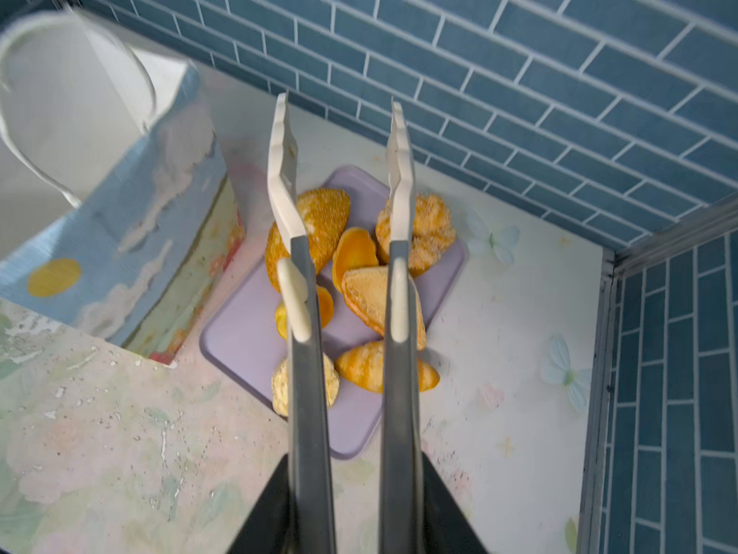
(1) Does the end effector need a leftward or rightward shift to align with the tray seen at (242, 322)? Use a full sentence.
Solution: Aligning the TCP with the tray seen at (242, 322) requires a shift to the left.
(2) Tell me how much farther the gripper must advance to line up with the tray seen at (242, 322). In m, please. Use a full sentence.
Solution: In the pointing direction, the distance still to close between the jaws and the tray seen at (242, 322) is 0.33 meters.
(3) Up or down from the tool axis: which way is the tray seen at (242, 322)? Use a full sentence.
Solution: To aim directly at the tray seen at (242, 322), the end effector must shift, in its own frame, down.
